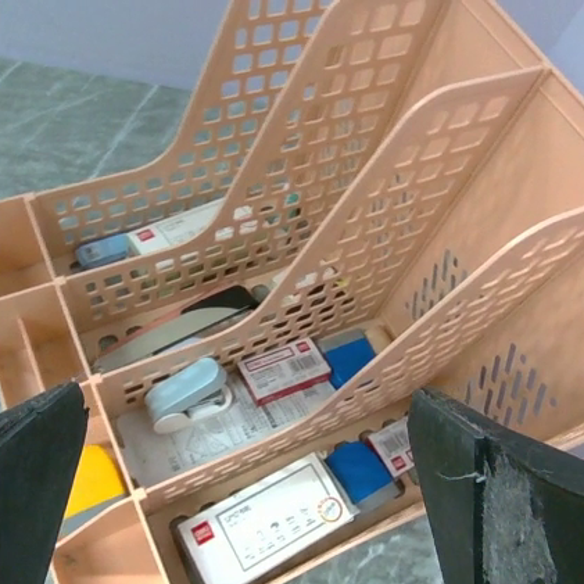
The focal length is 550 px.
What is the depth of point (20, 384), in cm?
42.0
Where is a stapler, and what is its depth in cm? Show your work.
Pixel: (196, 394)
Edge pixels: (148, 411), (226, 379)
Apparent span = sqrt((226 - 148)**2 + (411 - 379)**2) = 84 px
True span ~ 6.2 cm
Distance from the camera = focal length * true span / apparent span = 550 * 6.2 / 84 = 40.6 cm
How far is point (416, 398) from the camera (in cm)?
14.5
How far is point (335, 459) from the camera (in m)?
0.412
